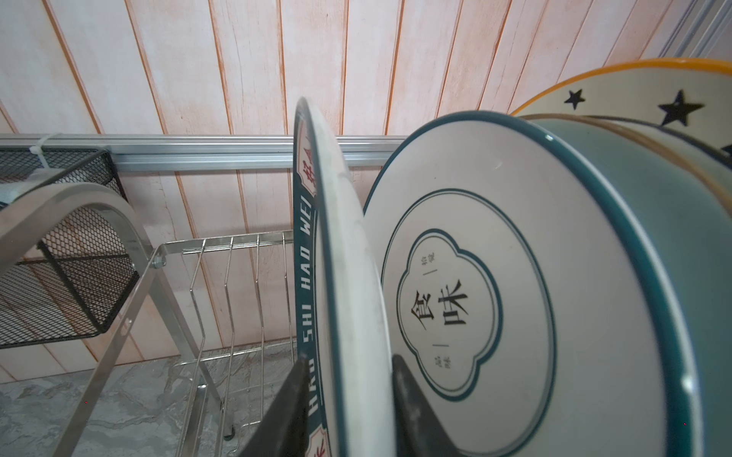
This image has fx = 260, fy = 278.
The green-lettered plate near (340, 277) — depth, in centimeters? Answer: 7.0 cm
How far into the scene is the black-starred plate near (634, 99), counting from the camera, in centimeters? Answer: 13.5 cm
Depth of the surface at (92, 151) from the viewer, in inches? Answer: 10.2 in
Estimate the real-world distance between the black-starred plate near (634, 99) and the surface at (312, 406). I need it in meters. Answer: 0.233 m
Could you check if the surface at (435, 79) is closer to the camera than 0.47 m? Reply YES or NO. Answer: YES
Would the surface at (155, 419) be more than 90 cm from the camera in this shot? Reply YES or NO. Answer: NO
